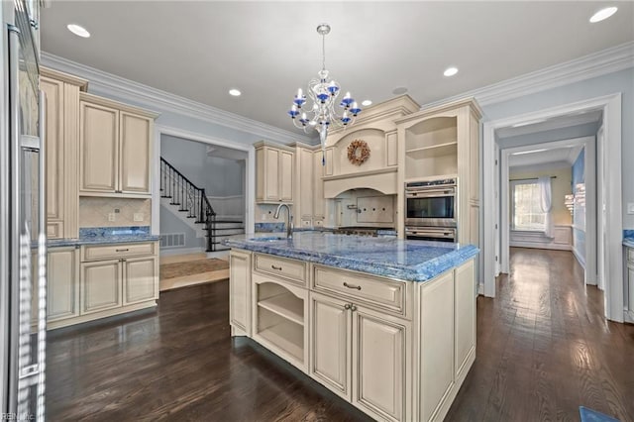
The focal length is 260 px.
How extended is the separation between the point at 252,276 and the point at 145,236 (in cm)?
194

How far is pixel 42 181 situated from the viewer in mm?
936

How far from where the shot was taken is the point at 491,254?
3.72m

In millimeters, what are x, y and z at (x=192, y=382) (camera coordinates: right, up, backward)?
(-855, -1182, -1810)

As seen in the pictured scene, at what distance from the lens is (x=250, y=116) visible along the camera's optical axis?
4.88 metres

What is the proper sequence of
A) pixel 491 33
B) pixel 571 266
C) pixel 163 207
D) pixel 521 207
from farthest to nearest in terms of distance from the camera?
1. pixel 521 207
2. pixel 163 207
3. pixel 571 266
4. pixel 491 33

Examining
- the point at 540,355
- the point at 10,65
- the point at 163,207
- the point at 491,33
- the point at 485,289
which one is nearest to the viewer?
the point at 10,65

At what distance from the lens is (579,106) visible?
124 inches

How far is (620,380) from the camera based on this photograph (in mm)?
1814

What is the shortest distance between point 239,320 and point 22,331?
1756mm

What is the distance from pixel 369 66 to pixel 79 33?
3053 mm

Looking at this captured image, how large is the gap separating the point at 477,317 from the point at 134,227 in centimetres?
447

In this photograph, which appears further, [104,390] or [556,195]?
[556,195]

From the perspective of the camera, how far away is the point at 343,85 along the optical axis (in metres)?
3.67

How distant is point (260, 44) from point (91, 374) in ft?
10.6

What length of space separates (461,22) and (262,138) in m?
3.84

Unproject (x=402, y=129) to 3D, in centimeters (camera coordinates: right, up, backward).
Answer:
(128, 122, -392)

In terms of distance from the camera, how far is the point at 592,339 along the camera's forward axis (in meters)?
2.41

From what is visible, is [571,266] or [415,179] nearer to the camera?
[415,179]

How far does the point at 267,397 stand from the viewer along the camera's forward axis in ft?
5.47

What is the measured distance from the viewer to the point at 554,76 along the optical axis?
3.25 m

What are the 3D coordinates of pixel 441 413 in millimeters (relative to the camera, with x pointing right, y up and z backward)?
(675, -1100, -1429)

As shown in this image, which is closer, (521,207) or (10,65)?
(10,65)
